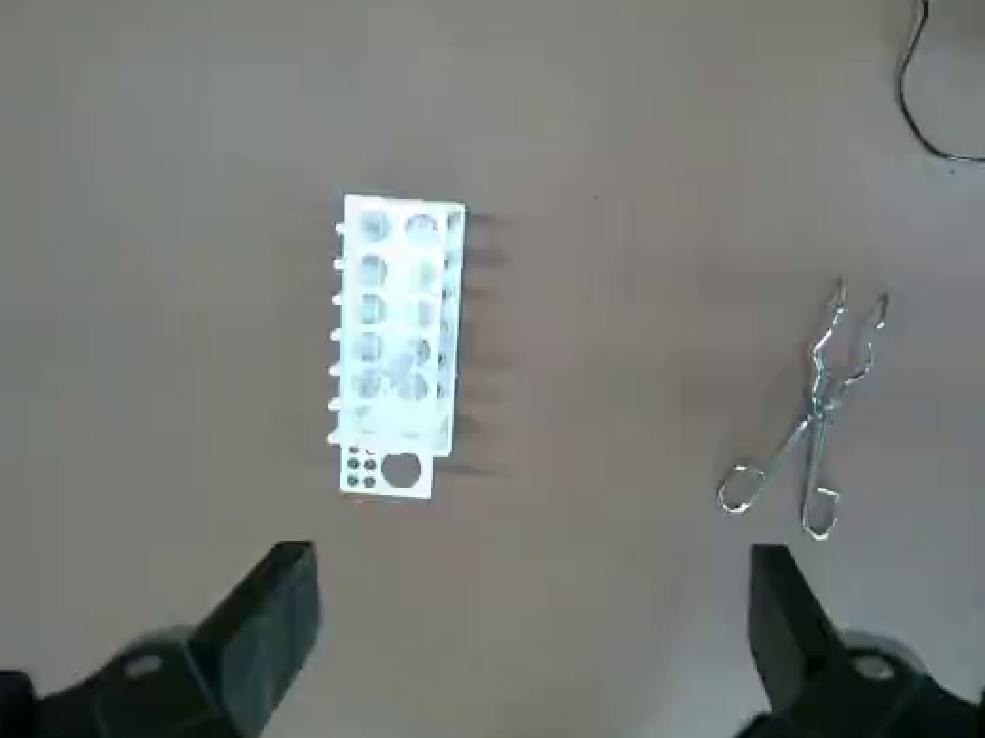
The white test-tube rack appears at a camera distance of 54 cm.
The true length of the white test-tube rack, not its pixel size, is 22 cm.
